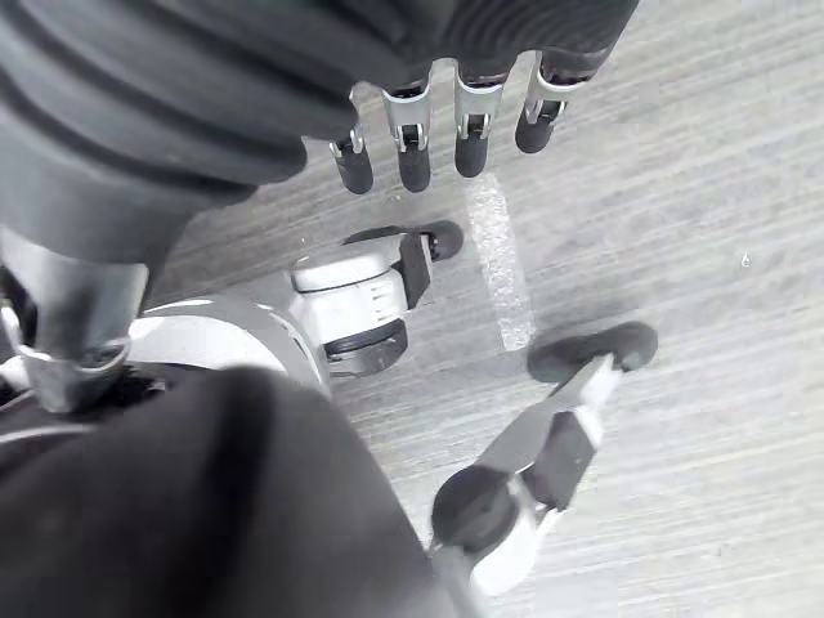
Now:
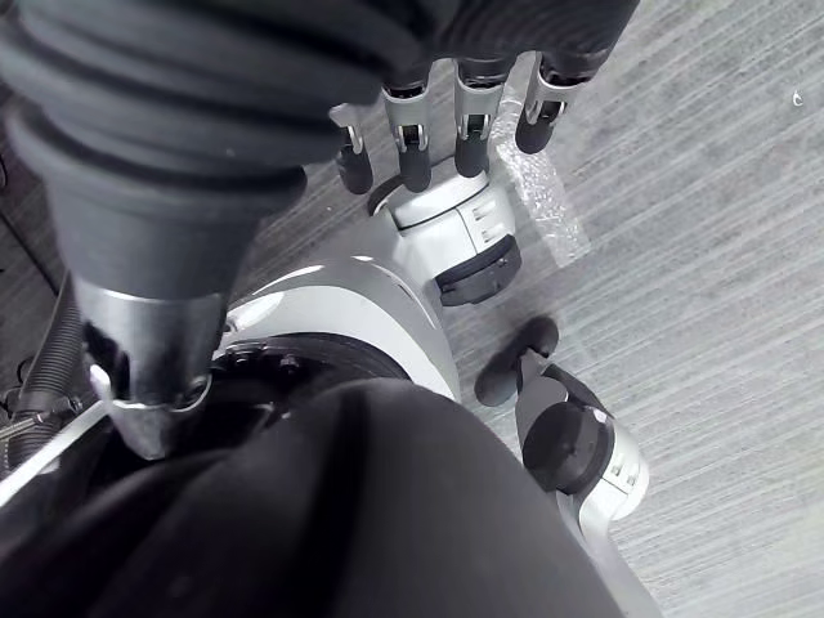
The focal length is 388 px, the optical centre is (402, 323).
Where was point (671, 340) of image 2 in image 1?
hidden
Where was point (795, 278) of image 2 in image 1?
[710, 414]
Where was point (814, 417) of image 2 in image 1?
[702, 543]
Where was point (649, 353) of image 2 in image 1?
hidden
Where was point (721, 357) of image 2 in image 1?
[631, 468]
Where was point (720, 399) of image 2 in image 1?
[622, 506]
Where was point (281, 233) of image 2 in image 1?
[253, 250]
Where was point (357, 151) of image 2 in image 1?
on the gripper
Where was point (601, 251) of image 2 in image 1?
[546, 347]
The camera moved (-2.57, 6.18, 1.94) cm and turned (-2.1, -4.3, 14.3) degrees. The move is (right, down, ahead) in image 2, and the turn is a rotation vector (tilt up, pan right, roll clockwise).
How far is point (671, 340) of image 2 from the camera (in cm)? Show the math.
Same point in image 1: hidden, so can't triangulate
Estimated depth: about 64.0 cm
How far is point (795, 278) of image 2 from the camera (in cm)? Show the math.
Same point in image 1: (710, 414)
Lens distortion: small
Corrected for the turn = (710, 414) rotated by (2.1, 4.3, -14.3) degrees = (771, 318)
Shift in y = 318 - 278 = 40 px
Pixels from centre = 318 - 323 = -5 px
Depth = (focal length * move down - pixels from centre * move ahead) / shift = (388 * 6.18 - (-5) * 1.94) / 40 = (2397.84 - (-9.7)) / 40 = 2407.54 / 40 = 60.2 cm
